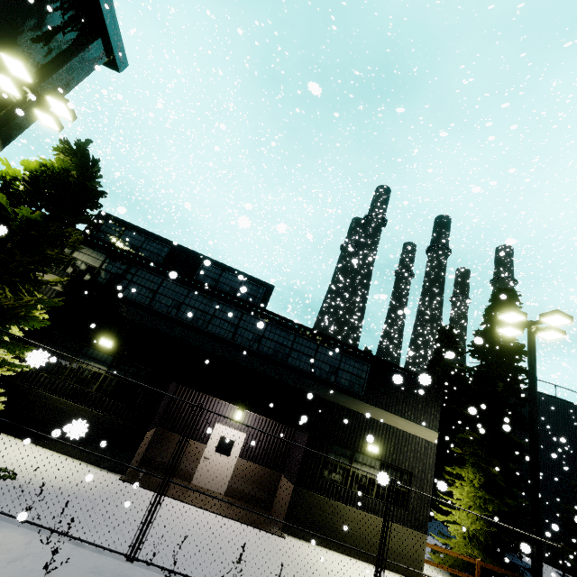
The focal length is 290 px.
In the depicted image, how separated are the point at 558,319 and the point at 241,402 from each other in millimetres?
12232

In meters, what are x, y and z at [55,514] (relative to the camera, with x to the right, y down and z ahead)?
(-5.17, 5.01, 6.40)

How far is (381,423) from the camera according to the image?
13039mm

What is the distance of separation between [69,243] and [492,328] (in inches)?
1084

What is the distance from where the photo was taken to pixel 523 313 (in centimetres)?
1084

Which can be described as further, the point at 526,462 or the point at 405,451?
the point at 526,462

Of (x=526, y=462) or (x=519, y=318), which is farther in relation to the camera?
(x=526, y=462)

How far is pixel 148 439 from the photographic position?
11.8 meters

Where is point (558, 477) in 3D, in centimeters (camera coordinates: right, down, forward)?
(2094, 1465, 2238)

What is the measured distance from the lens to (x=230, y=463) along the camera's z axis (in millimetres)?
12828

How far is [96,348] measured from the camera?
11422 millimetres

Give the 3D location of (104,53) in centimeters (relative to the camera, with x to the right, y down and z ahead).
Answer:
(-836, -1065, 1309)

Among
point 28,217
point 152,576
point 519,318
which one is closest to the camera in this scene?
point 152,576

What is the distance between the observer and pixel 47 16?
1069 centimetres

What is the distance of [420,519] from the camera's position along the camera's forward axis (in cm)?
1199

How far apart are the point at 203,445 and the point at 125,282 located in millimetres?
7975

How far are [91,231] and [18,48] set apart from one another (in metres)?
7.96

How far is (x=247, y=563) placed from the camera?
754cm

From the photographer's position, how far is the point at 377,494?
12070 mm

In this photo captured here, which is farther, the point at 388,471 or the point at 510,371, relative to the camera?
the point at 510,371

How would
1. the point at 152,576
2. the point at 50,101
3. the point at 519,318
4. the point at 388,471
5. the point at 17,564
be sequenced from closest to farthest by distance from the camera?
the point at 17,564
the point at 152,576
the point at 50,101
the point at 519,318
the point at 388,471

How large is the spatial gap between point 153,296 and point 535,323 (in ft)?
50.9

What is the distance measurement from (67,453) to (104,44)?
1676 centimetres
